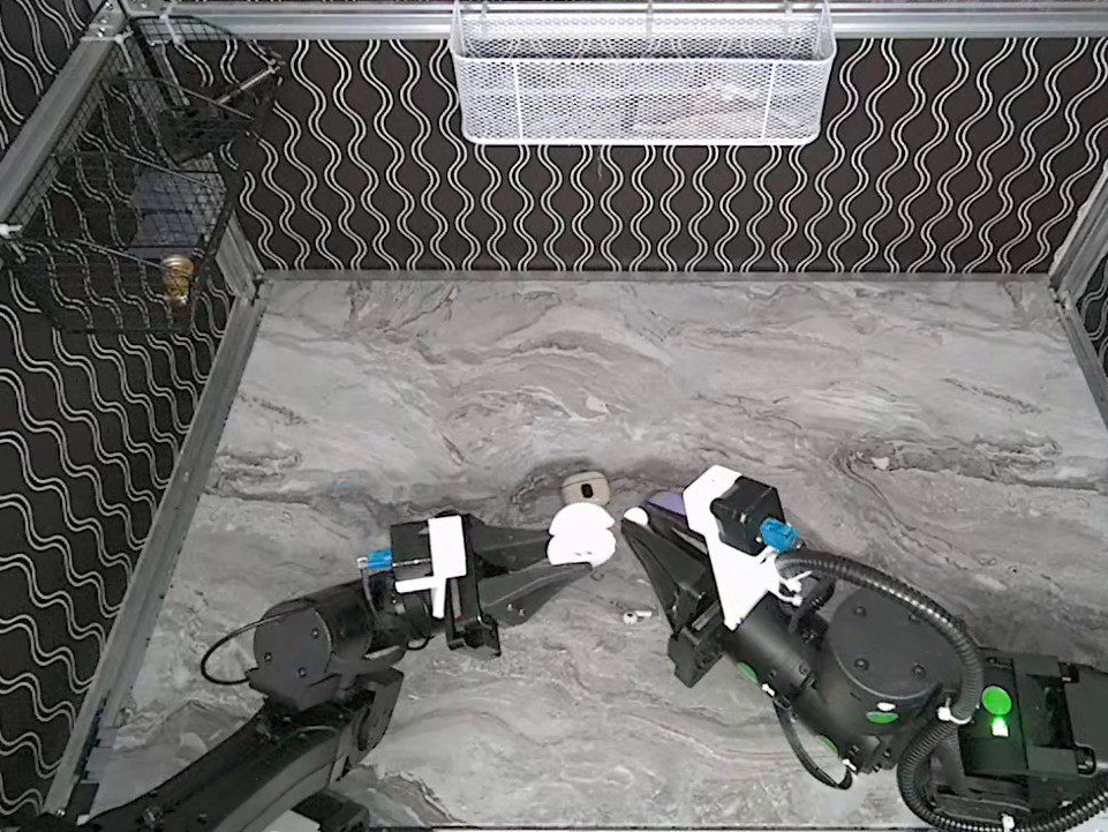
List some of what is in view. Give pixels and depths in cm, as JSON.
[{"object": "white wire mesh basket", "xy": [530, 72], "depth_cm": 103.9}, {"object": "black wire basket", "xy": [112, 214], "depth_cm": 95.2}]
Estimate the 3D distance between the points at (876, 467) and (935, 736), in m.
0.606
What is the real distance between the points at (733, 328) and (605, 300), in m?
0.182
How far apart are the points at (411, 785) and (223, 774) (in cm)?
33.1
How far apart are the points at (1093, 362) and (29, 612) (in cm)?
130.4
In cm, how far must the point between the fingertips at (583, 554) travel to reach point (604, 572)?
2.1
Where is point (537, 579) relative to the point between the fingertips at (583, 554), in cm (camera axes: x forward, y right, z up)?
-1.8, -3.2, -1.4
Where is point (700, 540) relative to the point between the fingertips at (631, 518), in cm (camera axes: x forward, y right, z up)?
-9.8, 3.7, 0.5
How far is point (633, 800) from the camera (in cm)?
80.7
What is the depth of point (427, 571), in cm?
55.3
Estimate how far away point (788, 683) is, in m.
0.492
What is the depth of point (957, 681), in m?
0.411
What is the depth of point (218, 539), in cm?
97.9
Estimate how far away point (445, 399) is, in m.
1.100
